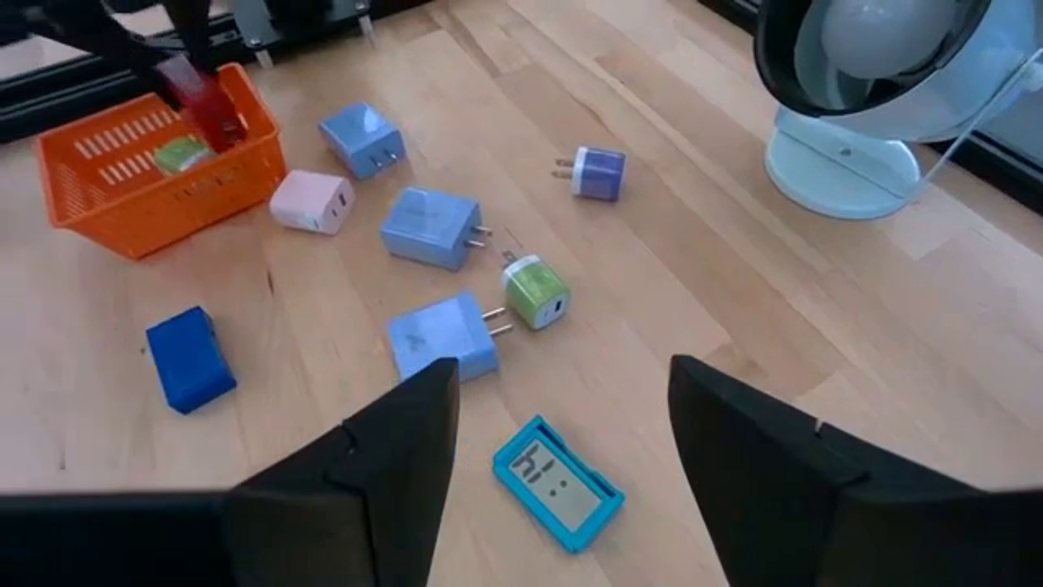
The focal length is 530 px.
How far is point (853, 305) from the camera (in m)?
0.330
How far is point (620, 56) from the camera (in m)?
0.498
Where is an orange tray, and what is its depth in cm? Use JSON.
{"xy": [136, 209], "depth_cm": 35.5}
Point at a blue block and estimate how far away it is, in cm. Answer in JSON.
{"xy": [193, 369], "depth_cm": 31.5}
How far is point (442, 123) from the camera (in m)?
0.458
